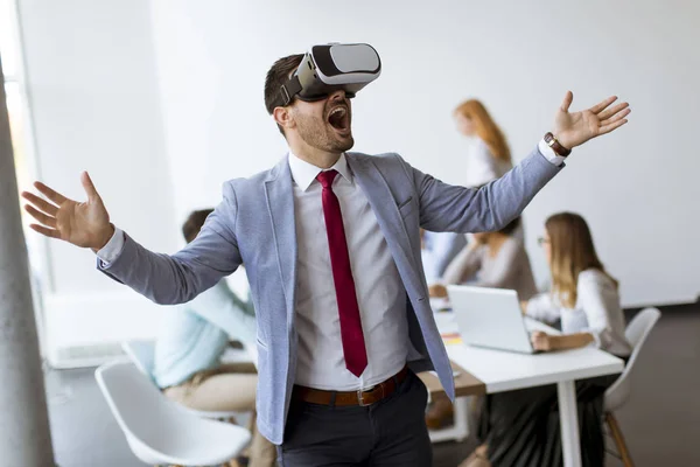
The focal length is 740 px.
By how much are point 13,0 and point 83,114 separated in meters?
0.98

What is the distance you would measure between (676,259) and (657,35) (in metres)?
1.87

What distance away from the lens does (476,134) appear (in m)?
5.37

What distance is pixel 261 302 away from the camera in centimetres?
178

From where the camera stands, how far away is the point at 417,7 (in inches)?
233

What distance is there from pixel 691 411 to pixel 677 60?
3.22 metres

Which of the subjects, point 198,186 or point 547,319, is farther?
point 198,186

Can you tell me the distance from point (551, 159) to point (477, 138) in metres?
3.59

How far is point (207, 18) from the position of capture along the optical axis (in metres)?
5.80

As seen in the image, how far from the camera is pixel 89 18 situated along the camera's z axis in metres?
5.84

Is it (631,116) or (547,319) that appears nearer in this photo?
(547,319)

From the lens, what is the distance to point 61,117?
5.92m

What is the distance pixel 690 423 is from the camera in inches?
156

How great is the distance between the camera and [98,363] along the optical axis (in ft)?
20.3

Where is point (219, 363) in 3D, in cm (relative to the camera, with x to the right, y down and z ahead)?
(-61, 61, 351)

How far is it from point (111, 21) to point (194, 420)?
154 inches

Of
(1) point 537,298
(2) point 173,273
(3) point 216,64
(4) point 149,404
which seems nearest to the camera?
(2) point 173,273

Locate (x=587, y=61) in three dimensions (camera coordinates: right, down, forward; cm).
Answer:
(193, -140, 605)

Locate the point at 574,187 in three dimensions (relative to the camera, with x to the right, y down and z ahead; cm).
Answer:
(185, -38, 615)

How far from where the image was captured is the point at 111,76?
5.92 meters

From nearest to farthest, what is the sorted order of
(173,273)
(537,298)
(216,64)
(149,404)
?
1. (173,273)
2. (149,404)
3. (537,298)
4. (216,64)

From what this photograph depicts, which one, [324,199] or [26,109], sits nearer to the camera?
[324,199]

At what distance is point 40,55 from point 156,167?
1229 mm
